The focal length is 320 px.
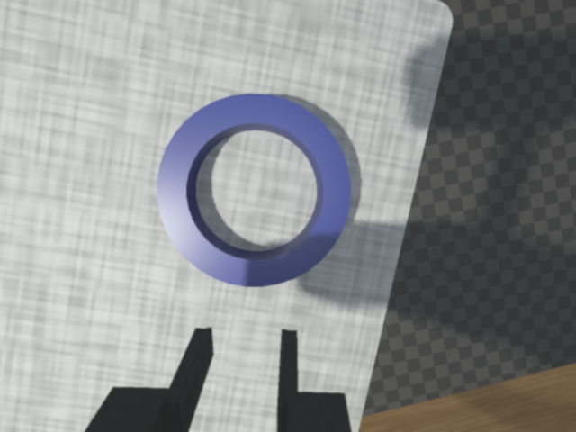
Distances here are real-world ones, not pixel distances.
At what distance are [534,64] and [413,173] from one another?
0.339 feet

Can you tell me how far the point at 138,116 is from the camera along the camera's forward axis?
19.3 centimetres

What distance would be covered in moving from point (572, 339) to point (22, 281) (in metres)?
0.370

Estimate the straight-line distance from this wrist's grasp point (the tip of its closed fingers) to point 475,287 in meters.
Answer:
0.179

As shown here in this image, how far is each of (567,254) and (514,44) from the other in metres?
0.144

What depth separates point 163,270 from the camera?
0.667 ft

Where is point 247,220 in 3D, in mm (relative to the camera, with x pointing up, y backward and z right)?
(-3, -203, -25)

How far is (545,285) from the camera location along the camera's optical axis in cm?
22.1

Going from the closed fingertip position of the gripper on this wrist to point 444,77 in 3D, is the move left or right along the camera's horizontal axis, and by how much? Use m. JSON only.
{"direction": "right", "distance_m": 0.113}

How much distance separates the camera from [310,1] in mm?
192

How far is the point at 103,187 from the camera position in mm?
196

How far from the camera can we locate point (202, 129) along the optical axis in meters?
0.173

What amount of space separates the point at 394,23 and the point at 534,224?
161mm

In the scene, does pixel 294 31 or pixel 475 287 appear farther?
pixel 475 287

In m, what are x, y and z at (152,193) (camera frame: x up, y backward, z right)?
(0.014, -0.198, -0.084)

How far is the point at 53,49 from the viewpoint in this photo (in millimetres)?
186

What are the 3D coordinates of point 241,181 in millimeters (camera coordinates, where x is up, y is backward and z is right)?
(22, -201, -29)

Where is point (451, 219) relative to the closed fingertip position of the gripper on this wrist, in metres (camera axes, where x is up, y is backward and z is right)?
(0.041, -0.102, 0.122)

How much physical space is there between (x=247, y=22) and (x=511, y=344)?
0.276m

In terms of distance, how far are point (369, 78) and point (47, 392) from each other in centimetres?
28.7

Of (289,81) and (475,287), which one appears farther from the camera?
(475,287)

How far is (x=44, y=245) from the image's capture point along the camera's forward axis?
0.197 meters

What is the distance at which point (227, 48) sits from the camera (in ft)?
0.630
